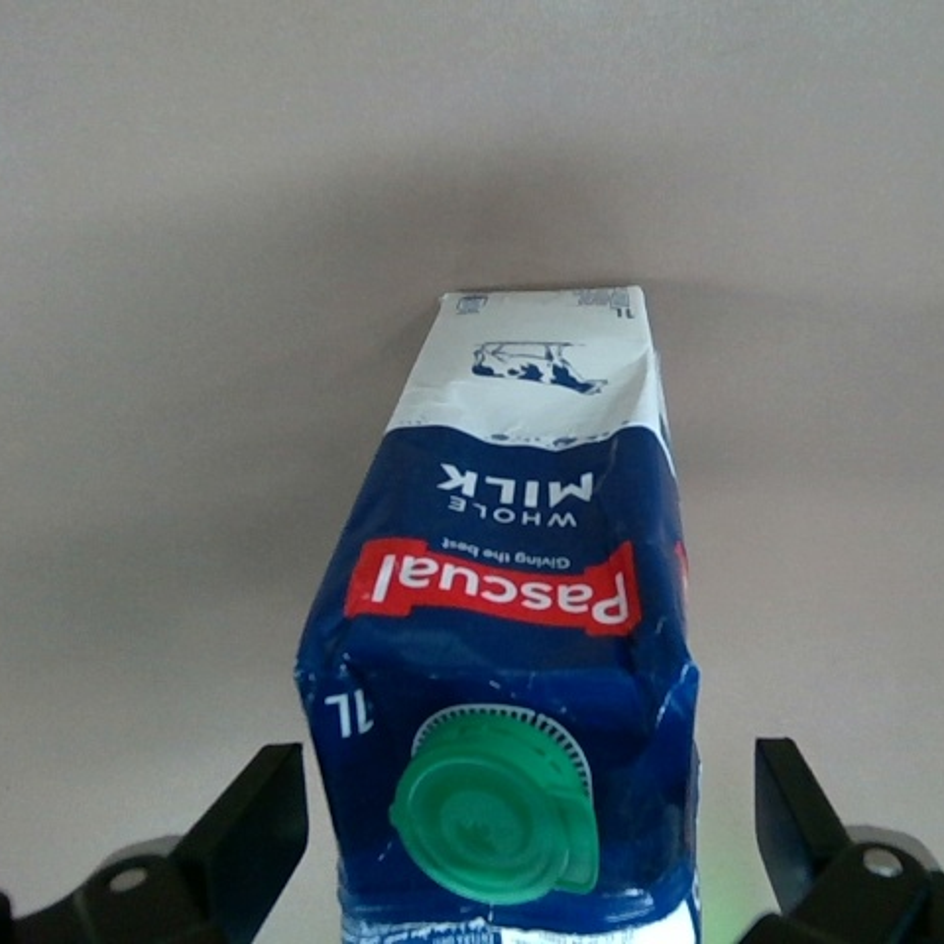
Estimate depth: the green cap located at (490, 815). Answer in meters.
That's 0.119 meters.
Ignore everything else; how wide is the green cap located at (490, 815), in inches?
My estimate is 1.3 inches.
